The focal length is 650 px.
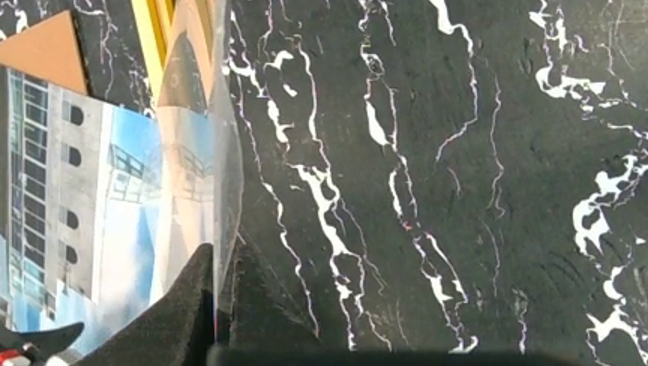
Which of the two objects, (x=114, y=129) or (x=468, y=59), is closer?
(x=468, y=59)

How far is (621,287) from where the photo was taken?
32.9cm

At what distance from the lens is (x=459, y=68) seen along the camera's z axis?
352 mm

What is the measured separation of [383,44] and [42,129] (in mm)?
345

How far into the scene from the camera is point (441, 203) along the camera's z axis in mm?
372

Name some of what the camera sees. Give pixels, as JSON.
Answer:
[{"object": "pane", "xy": [213, 39]}]

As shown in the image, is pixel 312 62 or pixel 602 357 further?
pixel 312 62

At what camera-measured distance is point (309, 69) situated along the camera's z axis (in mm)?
404

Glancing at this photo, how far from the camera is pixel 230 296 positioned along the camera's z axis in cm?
10.7

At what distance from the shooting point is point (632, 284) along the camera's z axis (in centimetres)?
32.6

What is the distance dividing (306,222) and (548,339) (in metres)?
0.16

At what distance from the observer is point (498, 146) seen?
349mm

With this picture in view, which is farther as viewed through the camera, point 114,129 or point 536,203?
point 114,129

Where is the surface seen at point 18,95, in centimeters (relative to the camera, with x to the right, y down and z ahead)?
(-28.3, -8.1, 57.6)

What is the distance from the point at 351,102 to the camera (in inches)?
15.45

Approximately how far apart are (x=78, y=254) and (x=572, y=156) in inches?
16.66

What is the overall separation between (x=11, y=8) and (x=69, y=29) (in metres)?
0.09

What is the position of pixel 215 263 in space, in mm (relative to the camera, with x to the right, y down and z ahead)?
(-22, 16, 130)
